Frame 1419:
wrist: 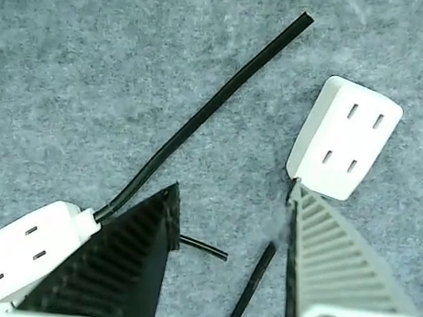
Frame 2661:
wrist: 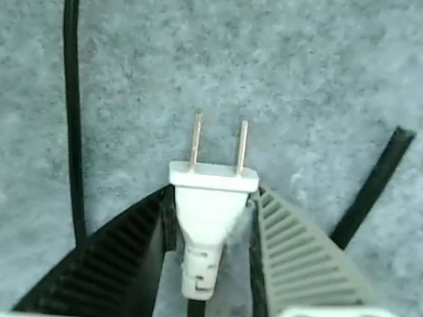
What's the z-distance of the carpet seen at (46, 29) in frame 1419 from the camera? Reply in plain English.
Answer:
It's about 17.0 centimetres away.
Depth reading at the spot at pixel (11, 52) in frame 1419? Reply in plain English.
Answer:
The spot at pixel (11, 52) in frame 1419 sits about 17.3 centimetres away.
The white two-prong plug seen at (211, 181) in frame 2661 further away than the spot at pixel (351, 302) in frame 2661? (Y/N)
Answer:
Y
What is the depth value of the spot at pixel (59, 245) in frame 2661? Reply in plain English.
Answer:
About 13.0 centimetres from the camera.
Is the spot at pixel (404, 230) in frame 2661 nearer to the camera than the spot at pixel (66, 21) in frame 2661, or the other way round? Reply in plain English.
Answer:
The spot at pixel (66, 21) in frame 2661, by the look of it.
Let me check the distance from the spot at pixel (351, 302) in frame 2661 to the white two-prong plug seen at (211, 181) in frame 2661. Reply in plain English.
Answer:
4.7 centimetres
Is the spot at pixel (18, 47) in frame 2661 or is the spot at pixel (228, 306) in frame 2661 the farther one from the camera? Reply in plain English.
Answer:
I think the spot at pixel (228, 306) in frame 2661.
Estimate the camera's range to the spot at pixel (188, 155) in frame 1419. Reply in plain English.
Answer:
It's about 19.3 centimetres away.
